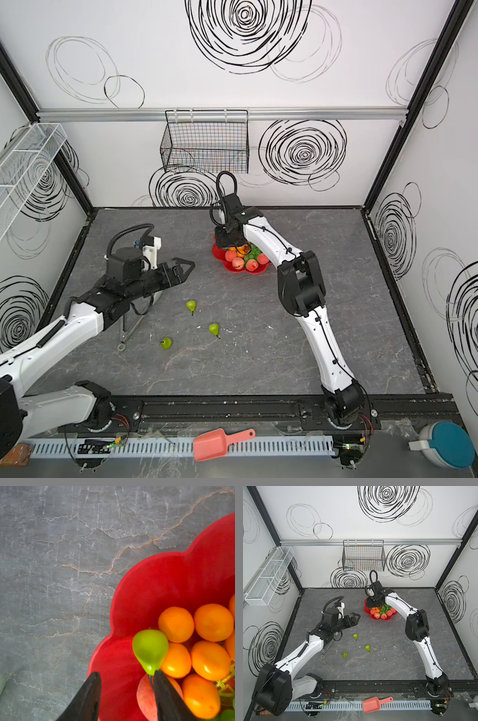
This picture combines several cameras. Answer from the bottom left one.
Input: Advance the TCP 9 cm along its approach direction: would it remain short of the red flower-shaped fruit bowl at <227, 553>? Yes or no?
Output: No.
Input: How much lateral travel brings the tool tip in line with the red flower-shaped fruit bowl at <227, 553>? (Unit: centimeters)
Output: Right 8.3 cm.
